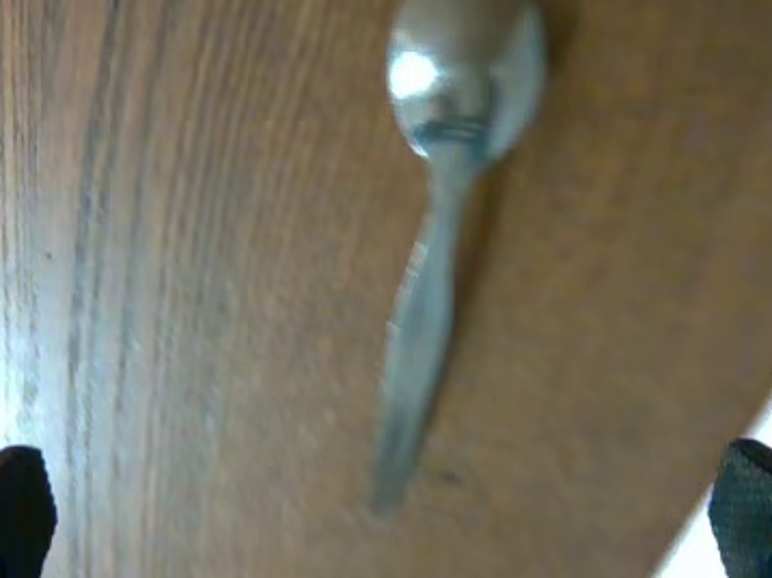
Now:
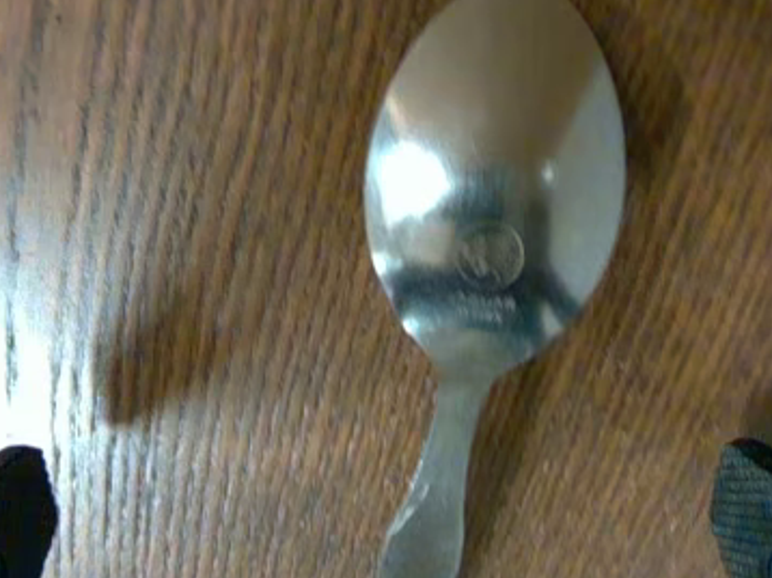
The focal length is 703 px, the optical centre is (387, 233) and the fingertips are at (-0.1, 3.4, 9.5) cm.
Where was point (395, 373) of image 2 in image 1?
[402, 204]
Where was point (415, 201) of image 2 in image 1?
[415, 87]
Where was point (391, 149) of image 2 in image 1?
[400, 56]
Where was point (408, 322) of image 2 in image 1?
[417, 150]
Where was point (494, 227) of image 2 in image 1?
[467, 88]
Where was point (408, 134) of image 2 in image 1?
[411, 46]
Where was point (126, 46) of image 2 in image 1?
out of view
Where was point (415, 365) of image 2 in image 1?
[415, 194]
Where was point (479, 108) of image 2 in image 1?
[455, 28]
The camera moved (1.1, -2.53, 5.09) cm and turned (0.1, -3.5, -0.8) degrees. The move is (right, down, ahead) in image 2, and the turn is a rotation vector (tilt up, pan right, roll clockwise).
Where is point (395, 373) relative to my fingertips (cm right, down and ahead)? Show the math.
In image 1: (402, 204)
Lens distortion: small
Corrected for the turn = (402, 204) rotated by (-0.1, 3.5, 0.8) degrees = (445, 206)
Shift in y = 206 − 373 = -167 px
Pixels from centre = 206 − 233 = -27 px
Depth = (focal length × move down − pixels from centre × move ahead) / shift = (703 × (-2.53) − (-27) × 5.09) / (-167) = (-1778.59 − (-137.43)) / (-167) = -1641.16 / (-167) = 9.8 cm
Right of the camera = (x − centre x) × depth / focal length = (395 − 387) × 9.8 / 703 = 0.1 cm
Down from the camera = (y − centre y) × depth / focal length = (373 − 233) × 9.8 / 703 = 2.0 cm
From the fingertips = (right, down, depth) − fingertips = (0.1, 2.0, 9.8) − (-0.1, 3.4, 9.5) = (0.2, -1.4, 0.3) cm
Between the fingers? maybe
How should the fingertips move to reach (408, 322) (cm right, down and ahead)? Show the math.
In image 1: (417, 150)
Lens distortion: small
Corrected for the turn = (417, 150) rotated by (-0.1, 3.5, 0.8) degrees = (461, 152)
Shift in y = 152 − 322 = -170 px
Pixels from centre = 152 − 233 = -81 px
Depth = (focal length × move down − pixels from centre × move ahead) / shift = (703 × (-2.53) − (-81) × 5.09) / (-170) = (-1778.59 − (-412.29)) / (-170) = -1366.3 / (-170) = 8.0 cm
Right of the camera = (x − centre x) × depth / focal length = (408 − 387) × 8.0 / 703 = 0.2 cm
Down from the camera = (y − centre y) × depth / focal length = (322 − 233) × 8.0 / 703 = 1.0 cm
From the fingertips = (right, down, depth) − fingertips = (0.2, 1.0, 8.0) − (-0.1, 3.4, 9.5) = (0.3, -2.4, -1.5) cm
Between the fingers? no
